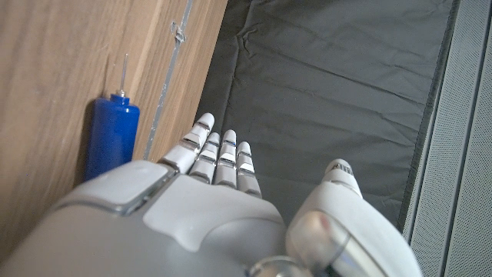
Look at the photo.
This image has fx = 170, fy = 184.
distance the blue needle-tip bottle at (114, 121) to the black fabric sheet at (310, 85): 0.584 m
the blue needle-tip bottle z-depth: 0.148 m
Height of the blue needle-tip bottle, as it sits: 0.032 m
